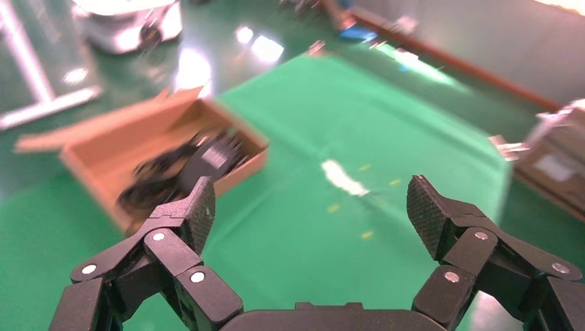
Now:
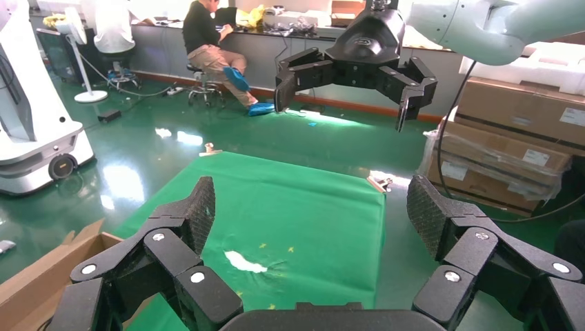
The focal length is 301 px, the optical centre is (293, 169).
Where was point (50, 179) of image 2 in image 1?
[136, 48]
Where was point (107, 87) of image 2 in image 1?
out of view
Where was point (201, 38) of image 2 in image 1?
out of view
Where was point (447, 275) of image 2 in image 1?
on the gripper
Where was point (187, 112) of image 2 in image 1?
[275, 18]
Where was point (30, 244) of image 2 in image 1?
[110, 98]
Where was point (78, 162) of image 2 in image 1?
[164, 38]
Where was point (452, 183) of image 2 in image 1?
[546, 182]
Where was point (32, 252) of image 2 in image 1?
[110, 105]
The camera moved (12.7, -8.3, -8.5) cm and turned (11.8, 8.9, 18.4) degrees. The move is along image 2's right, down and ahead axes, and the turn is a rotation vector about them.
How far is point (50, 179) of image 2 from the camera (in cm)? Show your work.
Same point in image 1: (136, 48)
Lens distortion: small
With the camera's turn undone = (136, 48) rotated by (-11.8, -8.9, -18.4) degrees = (57, 171)
Disparity in y = 171 - 179 = -8 px, too small to triangulate
Depth by eye ≈ 249.6 cm
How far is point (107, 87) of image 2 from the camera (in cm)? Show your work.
Same point in image 1: out of view, so can't triangulate
Depth by eye ≈ 441.1 cm
